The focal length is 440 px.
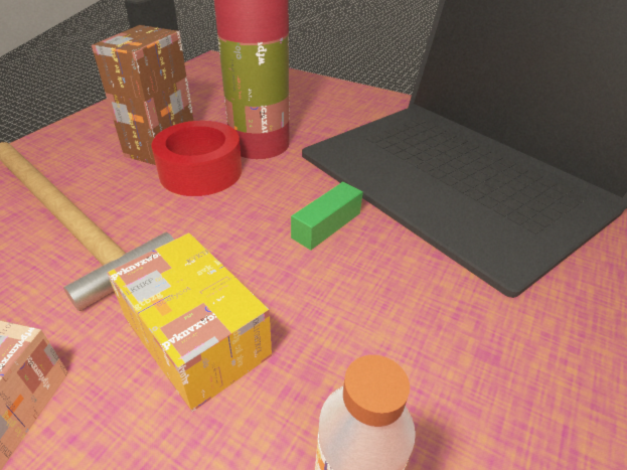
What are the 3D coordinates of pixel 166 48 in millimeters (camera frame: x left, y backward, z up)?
(184, -545, 232)

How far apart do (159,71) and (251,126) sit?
13.0 cm

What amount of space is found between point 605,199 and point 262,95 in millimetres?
433

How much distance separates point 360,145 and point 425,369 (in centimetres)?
35.2

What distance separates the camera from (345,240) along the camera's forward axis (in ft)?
1.62

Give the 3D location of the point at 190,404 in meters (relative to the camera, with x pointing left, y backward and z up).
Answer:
(0.093, -0.326, -0.128)

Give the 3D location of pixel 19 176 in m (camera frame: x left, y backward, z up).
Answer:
(0.369, -0.536, 0.073)

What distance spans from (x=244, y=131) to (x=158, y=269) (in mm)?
287

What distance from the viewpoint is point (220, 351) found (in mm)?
318

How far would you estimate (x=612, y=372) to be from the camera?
0.38m

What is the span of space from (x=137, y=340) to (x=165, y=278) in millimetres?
74

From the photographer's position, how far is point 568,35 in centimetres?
53.5

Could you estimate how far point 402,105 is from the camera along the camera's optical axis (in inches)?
29.90

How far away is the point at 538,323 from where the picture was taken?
414 mm

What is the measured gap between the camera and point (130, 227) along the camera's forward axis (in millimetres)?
497

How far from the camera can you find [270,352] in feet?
1.21

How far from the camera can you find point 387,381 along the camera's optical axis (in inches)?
8.11
